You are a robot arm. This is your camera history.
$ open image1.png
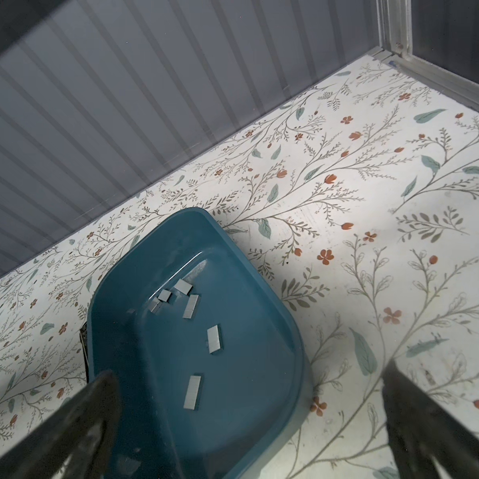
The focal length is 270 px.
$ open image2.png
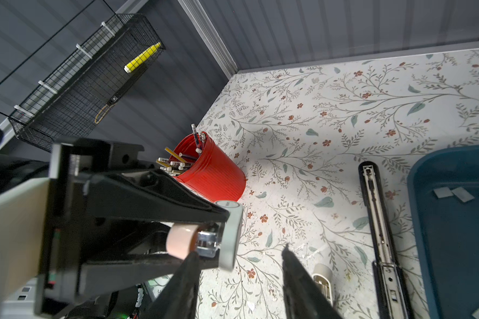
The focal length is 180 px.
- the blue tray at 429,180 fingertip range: 11.9 in.
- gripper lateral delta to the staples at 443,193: 10.9 in to the right.
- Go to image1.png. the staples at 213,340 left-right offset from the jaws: 1.4 in to the left.
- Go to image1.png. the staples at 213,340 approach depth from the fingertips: 5.2 in.
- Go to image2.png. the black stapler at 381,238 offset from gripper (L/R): 7.5 in to the right.
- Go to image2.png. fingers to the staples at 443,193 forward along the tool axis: 5.3 in.
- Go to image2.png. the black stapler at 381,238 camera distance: 9.6 in.
